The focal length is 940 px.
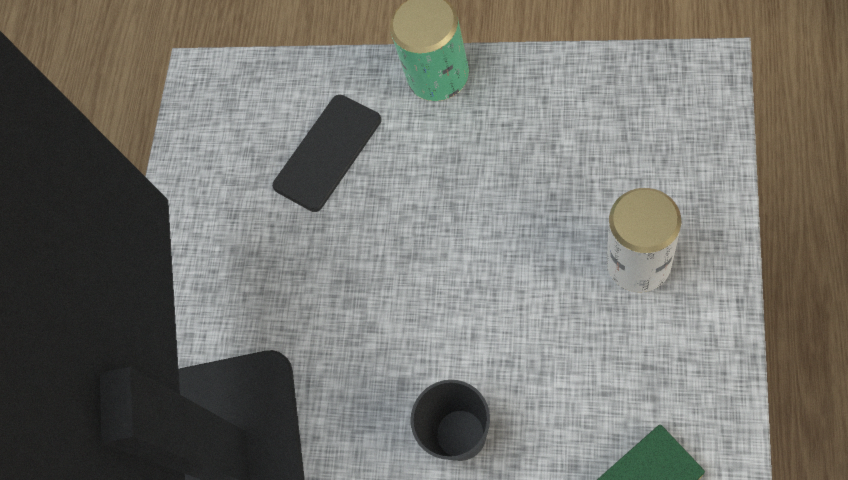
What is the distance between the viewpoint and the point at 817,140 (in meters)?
1.80

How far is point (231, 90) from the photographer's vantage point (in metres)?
1.15

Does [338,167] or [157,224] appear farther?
[338,167]

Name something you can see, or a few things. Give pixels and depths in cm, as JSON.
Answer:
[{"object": "phone", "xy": [326, 153], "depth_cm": 109.0}]

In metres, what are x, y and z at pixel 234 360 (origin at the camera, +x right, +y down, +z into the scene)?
(-0.203, 0.129, 1.011)

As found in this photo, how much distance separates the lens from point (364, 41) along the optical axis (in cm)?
204.7

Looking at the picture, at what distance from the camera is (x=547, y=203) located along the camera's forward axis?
3.385 feet

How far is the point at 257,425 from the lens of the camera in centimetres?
98.0

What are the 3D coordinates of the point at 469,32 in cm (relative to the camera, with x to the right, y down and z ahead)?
(9.7, -44.2, 201.2)

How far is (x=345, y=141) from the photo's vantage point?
109.2 cm

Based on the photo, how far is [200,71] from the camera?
3.845ft

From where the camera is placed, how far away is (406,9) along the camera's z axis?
102.3 centimetres

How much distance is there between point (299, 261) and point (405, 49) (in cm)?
26.1

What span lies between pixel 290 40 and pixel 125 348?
1.39 metres

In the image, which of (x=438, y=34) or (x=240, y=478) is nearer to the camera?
(x=240, y=478)

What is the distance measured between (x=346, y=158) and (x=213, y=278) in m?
0.20

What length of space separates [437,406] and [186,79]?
533 mm

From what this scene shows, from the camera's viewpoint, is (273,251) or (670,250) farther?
(273,251)
